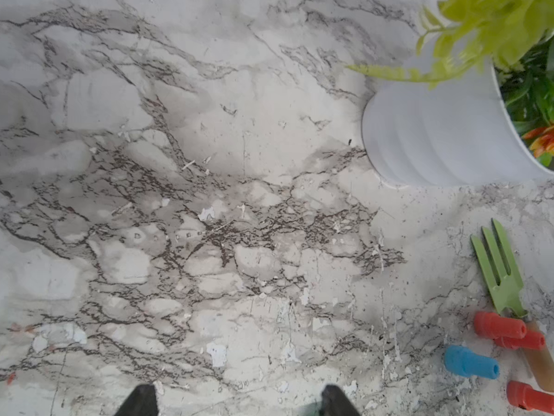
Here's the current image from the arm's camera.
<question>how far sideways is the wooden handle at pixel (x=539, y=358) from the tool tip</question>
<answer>Approximately 34.8 centimeters right.</answer>
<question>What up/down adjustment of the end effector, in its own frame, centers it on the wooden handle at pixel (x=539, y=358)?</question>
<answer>The gripper should go 20.2 centimeters down.</answer>
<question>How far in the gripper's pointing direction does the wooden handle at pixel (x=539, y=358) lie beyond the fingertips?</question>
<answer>Estimated 18.6 centimeters.</answer>
